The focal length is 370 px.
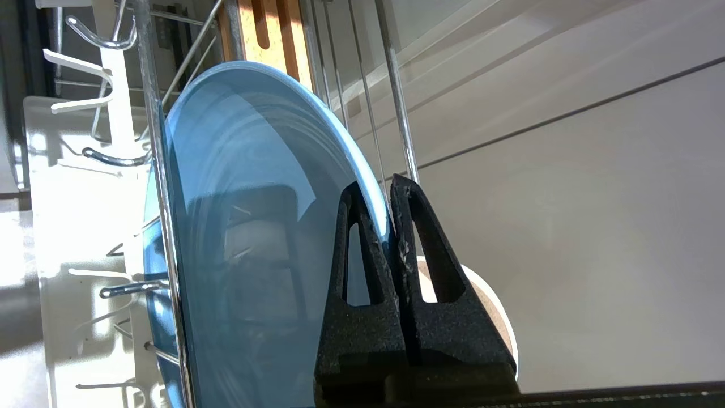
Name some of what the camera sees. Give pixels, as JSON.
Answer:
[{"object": "rack", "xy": [161, 170]}, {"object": "blue plate", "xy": [248, 226]}]

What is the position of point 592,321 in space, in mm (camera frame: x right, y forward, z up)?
(181, 285, -86)

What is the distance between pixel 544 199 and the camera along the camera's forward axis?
0.998ft

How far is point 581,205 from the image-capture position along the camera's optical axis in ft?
0.92

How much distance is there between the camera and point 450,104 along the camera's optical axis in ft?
1.20

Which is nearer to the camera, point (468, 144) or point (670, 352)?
point (670, 352)

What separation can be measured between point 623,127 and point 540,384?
22.7 cm

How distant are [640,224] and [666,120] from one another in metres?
0.07

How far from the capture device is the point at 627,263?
10.29 inches

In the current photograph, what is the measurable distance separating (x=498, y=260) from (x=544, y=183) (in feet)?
0.28

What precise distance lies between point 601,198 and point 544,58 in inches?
4.65

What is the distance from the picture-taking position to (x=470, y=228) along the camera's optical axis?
367 millimetres

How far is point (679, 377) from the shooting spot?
0.803 ft

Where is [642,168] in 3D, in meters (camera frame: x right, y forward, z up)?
(0.191, 0.247, 0.029)

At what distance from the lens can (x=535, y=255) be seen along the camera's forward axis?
1.039 ft

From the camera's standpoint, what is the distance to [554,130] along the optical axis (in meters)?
0.29
